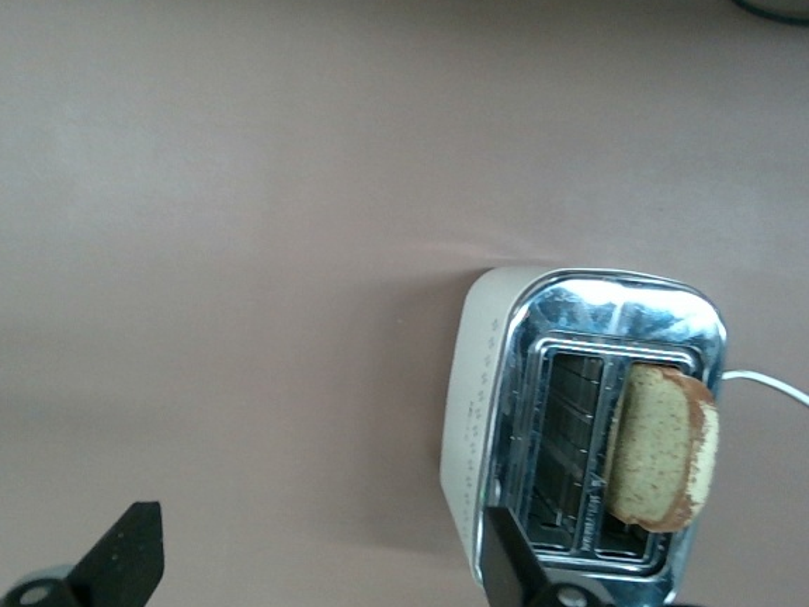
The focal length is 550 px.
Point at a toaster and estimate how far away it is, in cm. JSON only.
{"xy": [551, 342], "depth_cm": 35.6}
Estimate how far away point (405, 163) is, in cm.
51.8
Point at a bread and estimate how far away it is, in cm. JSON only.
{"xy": [663, 437], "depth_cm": 33.9}
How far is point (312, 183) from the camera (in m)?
0.52
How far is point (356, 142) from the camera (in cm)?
51.5
